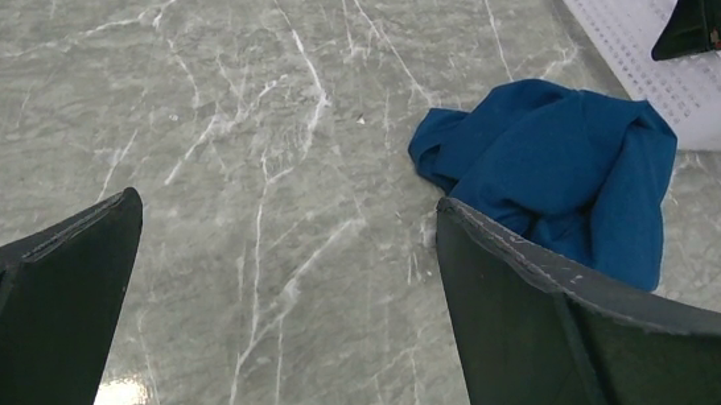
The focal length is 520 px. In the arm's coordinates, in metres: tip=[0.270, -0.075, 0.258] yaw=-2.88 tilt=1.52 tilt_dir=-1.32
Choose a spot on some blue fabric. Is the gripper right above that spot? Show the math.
Blue fabric: pixel (565, 165)
Spot straight below the gripper: (202, 383)
Gap right in the image ≈ 0.260 m
Gap up in the image ≈ 0.162 m
Image right, in the arm's axes = (cos(yaw), sin(yaw)) = (cos(-2.88), sin(-2.88)) = (-0.966, -0.259)
Image up, in the arm's axes = (-sin(yaw), cos(yaw)) = (0.259, -0.966)
Move = gap right × image right + gap up × image up = 0.260 × (-0.966, -0.259) + 0.162 × (0.259, -0.966) = (-0.209, -0.224) m
Goal = tip + move = (0.270, -0.075) + (-0.209, -0.224) = (0.061, -0.299) m
Length of the move = √((-0.209)² + (-0.224)²) = 0.306 m
Lined up (within 0.02 m)? 0.306 ≥ 0.02, so no
